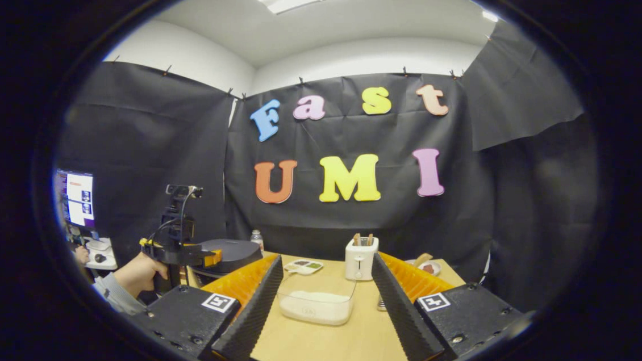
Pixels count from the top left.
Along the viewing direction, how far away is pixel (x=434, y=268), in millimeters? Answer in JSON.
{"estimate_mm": 559}
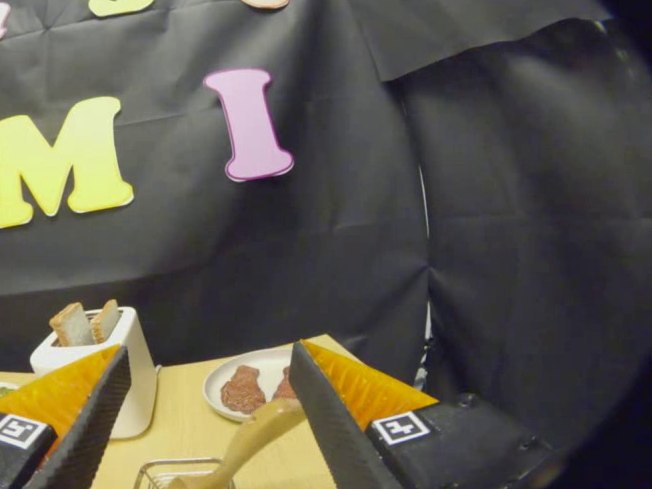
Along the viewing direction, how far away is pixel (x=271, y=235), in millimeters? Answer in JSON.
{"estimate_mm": 754}
